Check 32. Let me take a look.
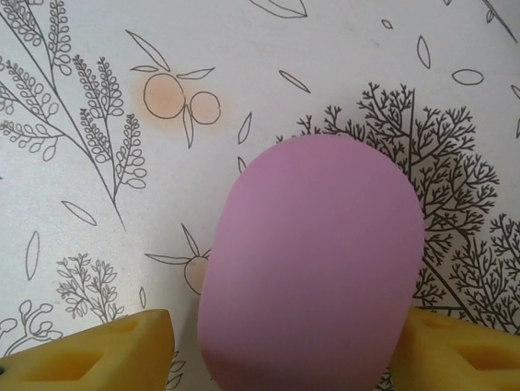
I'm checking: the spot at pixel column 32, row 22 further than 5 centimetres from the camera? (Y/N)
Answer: Y.
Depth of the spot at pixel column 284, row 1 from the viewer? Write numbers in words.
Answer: Nine centimetres.
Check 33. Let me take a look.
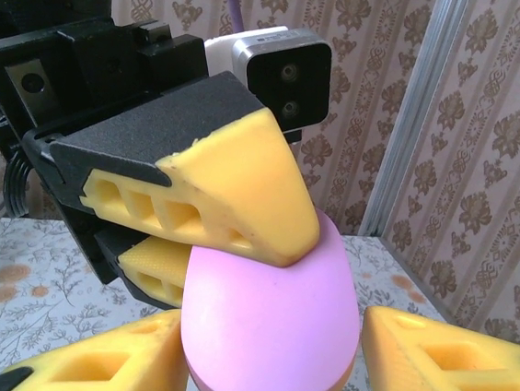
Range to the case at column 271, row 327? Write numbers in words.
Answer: Eight centimetres.
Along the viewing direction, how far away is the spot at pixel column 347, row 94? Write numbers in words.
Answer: Seventy centimetres.
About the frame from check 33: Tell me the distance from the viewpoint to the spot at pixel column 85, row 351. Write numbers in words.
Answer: Seven centimetres.
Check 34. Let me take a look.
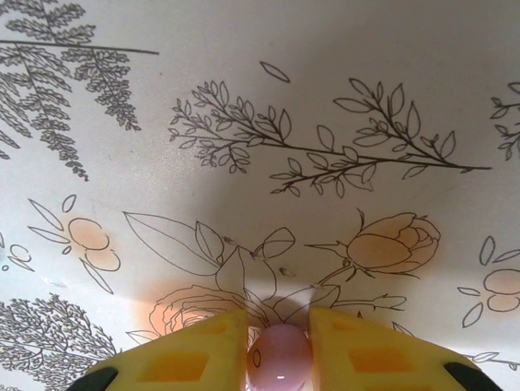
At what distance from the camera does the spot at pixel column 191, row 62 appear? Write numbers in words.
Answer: Six centimetres.
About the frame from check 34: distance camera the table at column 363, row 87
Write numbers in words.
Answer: Six centimetres.
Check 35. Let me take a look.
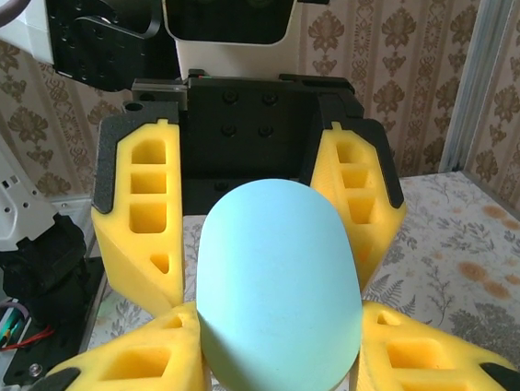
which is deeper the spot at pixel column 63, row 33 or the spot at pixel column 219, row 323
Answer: The spot at pixel column 63, row 33.
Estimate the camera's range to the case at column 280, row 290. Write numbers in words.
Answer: Eight centimetres.
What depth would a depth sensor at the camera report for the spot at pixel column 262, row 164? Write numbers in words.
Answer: Seventeen centimetres.
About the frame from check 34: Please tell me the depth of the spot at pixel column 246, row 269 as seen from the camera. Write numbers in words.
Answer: Nine centimetres.
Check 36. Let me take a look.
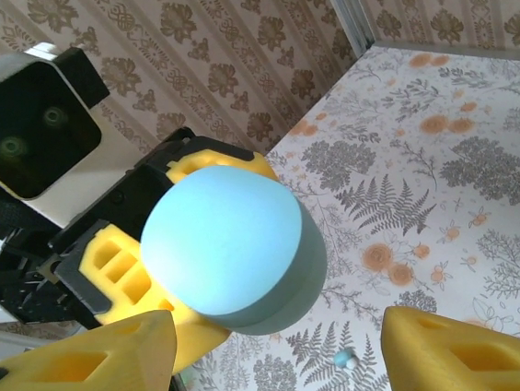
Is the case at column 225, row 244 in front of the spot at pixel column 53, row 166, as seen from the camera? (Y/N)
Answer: Y.
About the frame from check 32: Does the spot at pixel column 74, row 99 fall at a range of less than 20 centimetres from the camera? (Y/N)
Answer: Y.
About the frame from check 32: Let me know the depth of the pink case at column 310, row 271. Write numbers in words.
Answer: Seven centimetres.
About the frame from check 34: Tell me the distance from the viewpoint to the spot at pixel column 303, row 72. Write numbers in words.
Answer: Six centimetres.
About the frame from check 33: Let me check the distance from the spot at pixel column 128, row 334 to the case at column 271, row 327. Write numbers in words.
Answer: Three centimetres.
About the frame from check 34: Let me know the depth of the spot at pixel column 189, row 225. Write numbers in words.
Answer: Eight centimetres.
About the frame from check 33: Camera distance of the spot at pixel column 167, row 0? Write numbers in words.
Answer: Fifty-eight centimetres.
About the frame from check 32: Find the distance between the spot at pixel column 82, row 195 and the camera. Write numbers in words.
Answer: Ten centimetres.
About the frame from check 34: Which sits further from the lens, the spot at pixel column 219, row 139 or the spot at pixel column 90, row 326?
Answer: The spot at pixel column 90, row 326.
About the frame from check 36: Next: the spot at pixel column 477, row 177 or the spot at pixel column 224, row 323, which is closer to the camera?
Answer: The spot at pixel column 224, row 323.
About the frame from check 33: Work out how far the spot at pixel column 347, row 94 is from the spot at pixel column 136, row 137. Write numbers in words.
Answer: Sixty-seven centimetres.
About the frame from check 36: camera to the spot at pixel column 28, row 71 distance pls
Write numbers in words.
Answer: Thirteen centimetres.
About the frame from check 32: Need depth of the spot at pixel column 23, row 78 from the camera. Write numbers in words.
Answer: Nine centimetres.
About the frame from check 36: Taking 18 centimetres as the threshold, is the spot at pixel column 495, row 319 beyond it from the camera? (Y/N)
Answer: Y.
